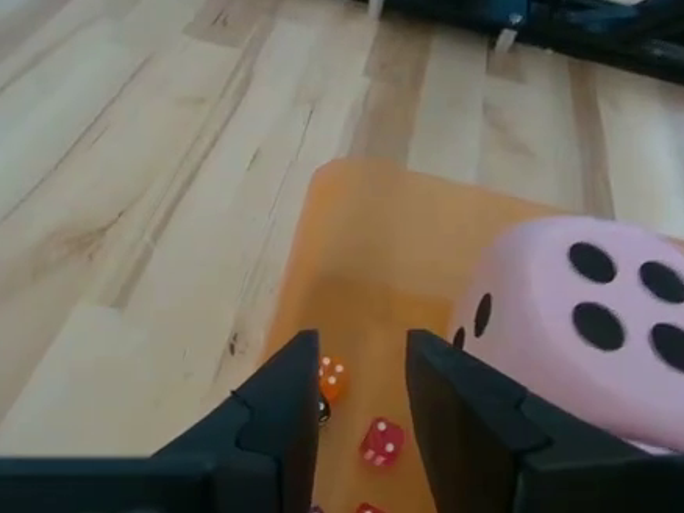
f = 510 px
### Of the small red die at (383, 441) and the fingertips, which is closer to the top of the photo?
the fingertips

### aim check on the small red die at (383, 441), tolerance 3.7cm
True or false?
false

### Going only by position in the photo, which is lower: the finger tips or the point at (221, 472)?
the point at (221, 472)

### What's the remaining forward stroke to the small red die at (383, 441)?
6.7cm

